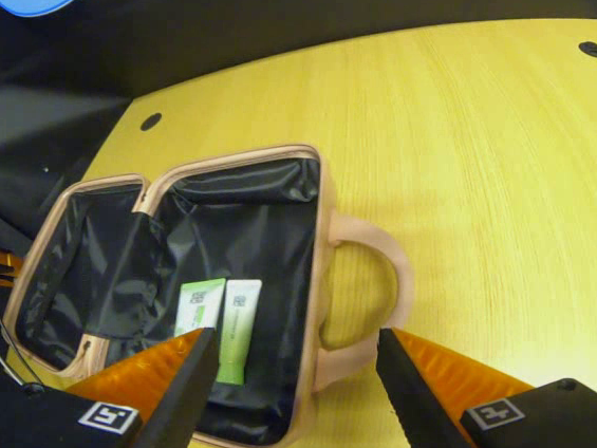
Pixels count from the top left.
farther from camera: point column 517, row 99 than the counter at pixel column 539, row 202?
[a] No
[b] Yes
[b]
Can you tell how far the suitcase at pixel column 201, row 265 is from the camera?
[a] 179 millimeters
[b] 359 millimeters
[b]
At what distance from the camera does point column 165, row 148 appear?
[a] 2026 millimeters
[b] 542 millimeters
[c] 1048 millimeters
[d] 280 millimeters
[b]
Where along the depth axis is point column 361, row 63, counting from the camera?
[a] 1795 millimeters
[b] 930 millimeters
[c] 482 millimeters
[c]
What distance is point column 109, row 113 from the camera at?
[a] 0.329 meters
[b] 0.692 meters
[b]
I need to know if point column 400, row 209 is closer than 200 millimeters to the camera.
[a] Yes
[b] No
[b]
